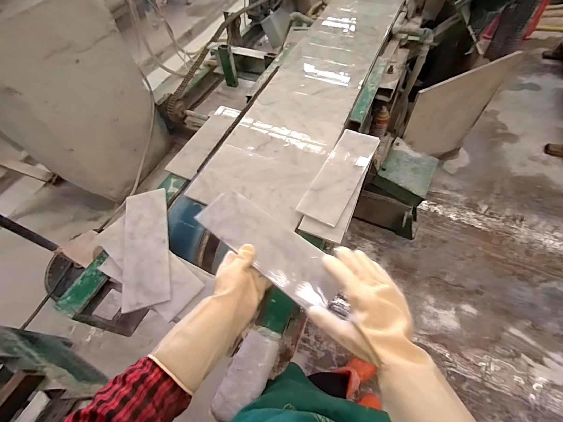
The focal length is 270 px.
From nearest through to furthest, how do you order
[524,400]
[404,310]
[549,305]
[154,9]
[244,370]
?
[404,310]
[244,370]
[524,400]
[549,305]
[154,9]

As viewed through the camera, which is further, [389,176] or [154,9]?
[154,9]

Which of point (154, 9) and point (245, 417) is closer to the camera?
point (245, 417)

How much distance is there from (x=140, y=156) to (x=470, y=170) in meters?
1.925

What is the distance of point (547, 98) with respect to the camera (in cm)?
170.8

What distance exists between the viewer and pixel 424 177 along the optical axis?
3.860 ft

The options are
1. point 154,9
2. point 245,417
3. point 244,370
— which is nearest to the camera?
point 245,417

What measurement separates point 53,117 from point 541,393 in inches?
87.41

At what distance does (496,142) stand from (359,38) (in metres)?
1.241

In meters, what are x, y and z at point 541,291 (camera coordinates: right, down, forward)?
(1.197, 0.369, 1.240)

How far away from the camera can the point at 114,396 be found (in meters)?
0.308

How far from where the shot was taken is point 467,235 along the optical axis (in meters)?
1.389

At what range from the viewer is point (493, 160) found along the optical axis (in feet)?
5.502

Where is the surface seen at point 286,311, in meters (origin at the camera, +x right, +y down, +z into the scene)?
(0.011, 0.206, 0.550)

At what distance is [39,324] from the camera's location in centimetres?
118.3

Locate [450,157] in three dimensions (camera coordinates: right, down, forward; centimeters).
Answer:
(101.1, -32.2, 161.2)

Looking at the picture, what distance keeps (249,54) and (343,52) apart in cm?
54.7

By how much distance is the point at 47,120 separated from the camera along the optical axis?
1121 mm

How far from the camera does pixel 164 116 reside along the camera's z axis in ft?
5.246

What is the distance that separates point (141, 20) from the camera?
6.099 feet

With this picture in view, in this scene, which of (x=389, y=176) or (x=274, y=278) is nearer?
(x=274, y=278)

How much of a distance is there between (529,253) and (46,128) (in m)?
2.281

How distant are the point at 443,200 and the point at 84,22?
189.3 cm
